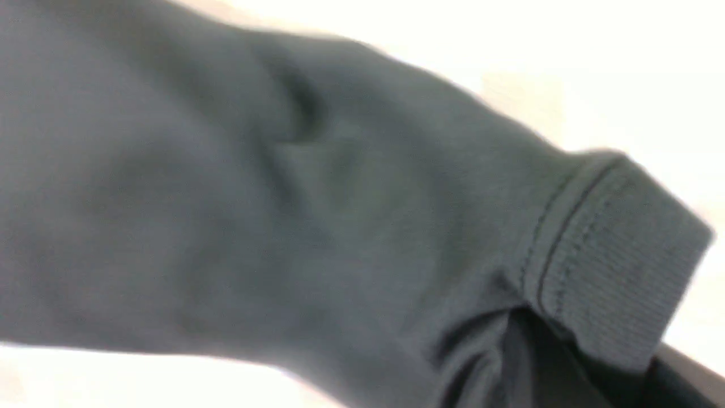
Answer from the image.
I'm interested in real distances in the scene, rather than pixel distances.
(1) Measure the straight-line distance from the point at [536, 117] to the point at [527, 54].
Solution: about 2.6 centimeters
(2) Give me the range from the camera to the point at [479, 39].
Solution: about 21.2 centimeters
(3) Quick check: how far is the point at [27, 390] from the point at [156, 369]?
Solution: about 7.8 centimeters
